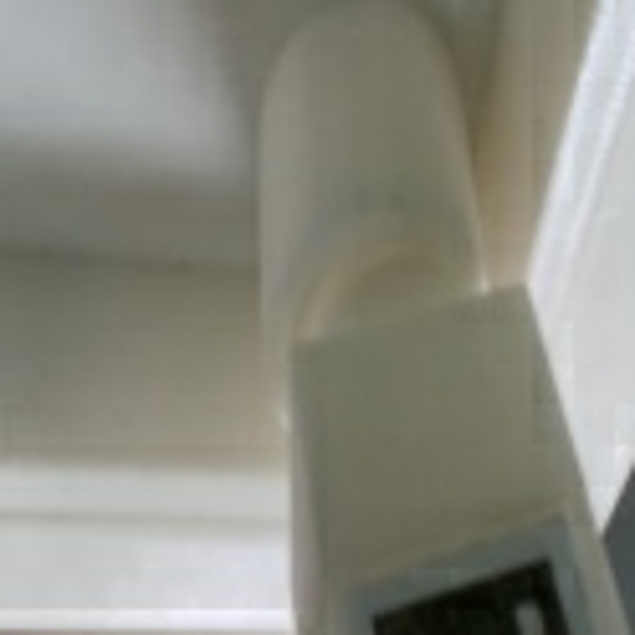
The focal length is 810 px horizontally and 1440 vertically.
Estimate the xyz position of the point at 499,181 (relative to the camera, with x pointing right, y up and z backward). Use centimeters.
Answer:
(2.7, 1.1, -12.2)

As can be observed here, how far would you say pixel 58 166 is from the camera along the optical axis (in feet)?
0.429

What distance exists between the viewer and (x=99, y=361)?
13.2 centimetres

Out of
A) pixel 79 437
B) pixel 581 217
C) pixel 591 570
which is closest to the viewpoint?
pixel 591 570

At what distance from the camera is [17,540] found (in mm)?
131

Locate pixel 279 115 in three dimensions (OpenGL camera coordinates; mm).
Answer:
(-6, 17, -121)

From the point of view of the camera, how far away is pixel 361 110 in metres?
0.112

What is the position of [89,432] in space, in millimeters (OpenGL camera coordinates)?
(-35, -10, -127)

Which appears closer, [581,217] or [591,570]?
[591,570]

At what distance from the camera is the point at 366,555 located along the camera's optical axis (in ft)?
0.285

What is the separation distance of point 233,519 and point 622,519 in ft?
0.352

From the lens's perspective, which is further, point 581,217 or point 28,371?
point 28,371

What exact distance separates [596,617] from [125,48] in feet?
0.263

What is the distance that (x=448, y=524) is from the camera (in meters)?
0.087

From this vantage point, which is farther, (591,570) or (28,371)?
(28,371)

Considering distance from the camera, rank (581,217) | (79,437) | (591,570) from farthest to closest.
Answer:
(79,437) → (581,217) → (591,570)

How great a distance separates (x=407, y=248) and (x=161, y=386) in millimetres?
48

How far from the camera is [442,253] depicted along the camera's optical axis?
0.342ft

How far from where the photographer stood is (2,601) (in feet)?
0.458

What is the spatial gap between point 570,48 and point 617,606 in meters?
0.038

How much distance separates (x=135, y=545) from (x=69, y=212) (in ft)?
0.107

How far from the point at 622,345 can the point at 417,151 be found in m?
0.036

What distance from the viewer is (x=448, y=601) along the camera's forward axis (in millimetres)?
84
